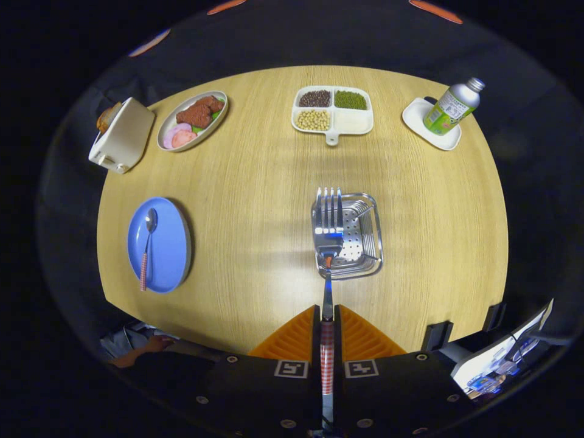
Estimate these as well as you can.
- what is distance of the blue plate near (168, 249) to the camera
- 35 cm
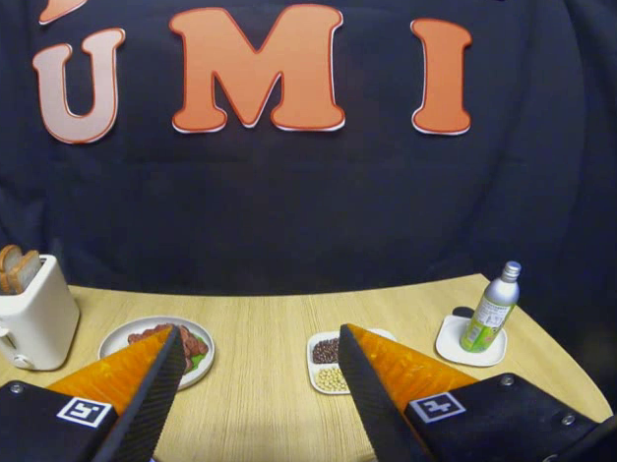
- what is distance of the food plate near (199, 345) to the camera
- 49 cm
